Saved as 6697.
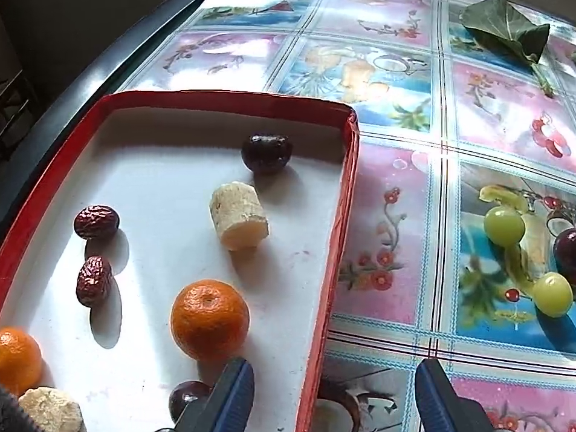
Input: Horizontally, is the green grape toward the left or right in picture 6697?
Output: right
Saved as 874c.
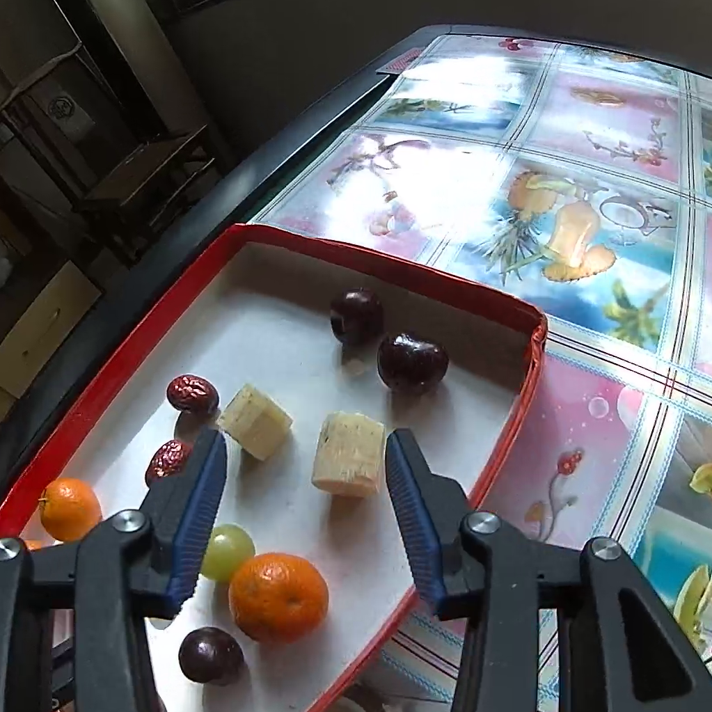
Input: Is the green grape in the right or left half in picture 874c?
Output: left
